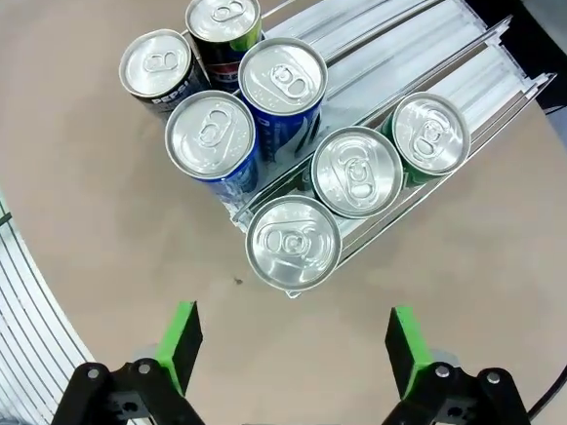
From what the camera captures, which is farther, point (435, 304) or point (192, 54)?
point (435, 304)

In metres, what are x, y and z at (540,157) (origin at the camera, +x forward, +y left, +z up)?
(0.336, -0.305, 0.066)

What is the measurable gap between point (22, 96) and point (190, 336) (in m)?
0.408

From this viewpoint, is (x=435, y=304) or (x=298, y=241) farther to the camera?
(x=435, y=304)

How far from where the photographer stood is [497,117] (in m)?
0.336

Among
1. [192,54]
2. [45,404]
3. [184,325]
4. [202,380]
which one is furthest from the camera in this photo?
[45,404]

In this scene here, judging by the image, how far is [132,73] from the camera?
0.695 ft

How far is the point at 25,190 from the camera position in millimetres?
330

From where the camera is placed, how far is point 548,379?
1.046ft

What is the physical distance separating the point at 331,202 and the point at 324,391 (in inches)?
8.93

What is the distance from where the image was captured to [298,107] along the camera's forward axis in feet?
0.629

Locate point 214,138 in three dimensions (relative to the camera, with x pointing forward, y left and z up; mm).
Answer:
(190, 39, 41)

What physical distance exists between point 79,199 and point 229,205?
16.7 cm

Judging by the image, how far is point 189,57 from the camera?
0.680 feet

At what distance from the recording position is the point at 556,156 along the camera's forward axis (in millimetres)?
337

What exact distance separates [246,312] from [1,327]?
48.6cm

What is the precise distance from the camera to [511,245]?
32.9 cm

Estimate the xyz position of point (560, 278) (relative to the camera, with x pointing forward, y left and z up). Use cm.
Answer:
(32.7, -33.7, -8.0)

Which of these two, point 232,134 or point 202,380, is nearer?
point 232,134

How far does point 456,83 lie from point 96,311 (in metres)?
0.456

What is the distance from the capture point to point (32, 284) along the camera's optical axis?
454 millimetres

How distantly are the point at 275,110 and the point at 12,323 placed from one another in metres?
0.579

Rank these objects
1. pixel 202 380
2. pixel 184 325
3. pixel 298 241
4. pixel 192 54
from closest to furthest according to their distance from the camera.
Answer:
pixel 184 325, pixel 298 241, pixel 192 54, pixel 202 380
